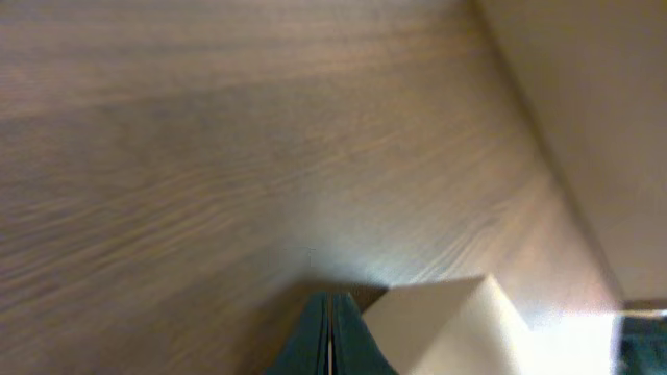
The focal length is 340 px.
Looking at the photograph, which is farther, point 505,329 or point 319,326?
point 505,329

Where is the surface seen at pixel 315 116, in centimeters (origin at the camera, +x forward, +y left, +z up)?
(34.2, 1.9, 7.3)

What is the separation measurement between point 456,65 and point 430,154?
246 mm

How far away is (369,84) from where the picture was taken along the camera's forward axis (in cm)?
41.6

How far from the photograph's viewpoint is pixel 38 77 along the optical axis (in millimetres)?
205

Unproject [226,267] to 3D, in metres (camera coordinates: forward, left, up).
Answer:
(0.238, 0.076, -0.056)

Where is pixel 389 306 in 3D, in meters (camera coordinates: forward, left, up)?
(0.262, -0.043, -0.092)

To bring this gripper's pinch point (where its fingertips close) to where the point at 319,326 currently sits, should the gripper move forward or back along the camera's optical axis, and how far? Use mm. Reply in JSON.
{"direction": "back", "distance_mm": 23}

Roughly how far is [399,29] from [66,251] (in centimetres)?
49.2

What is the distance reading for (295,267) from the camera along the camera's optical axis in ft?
0.89

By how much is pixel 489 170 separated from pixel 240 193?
16.86 inches

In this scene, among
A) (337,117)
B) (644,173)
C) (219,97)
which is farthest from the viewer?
(644,173)

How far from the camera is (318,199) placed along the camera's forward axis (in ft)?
1.01

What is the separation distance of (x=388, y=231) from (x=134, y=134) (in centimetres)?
24.3

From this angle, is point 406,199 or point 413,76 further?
point 413,76

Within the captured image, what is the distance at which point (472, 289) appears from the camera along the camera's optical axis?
24.3 cm

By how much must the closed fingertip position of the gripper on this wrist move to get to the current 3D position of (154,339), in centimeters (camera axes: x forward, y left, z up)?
(10.2, 10.5, -5.5)

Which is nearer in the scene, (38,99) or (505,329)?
(38,99)

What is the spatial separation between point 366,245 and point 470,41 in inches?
21.61

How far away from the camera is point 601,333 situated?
62.4 cm

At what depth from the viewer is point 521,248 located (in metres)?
0.53

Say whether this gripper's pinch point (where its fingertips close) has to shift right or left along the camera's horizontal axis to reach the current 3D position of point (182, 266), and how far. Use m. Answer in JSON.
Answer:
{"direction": "left", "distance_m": 0.098}

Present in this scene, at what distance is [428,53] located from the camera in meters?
0.54

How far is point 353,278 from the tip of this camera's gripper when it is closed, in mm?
217

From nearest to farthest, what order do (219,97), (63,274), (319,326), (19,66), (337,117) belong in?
(319,326) → (63,274) → (19,66) → (219,97) → (337,117)

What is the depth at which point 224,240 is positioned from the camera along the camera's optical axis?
24.4 centimetres

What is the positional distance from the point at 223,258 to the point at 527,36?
80.3 cm
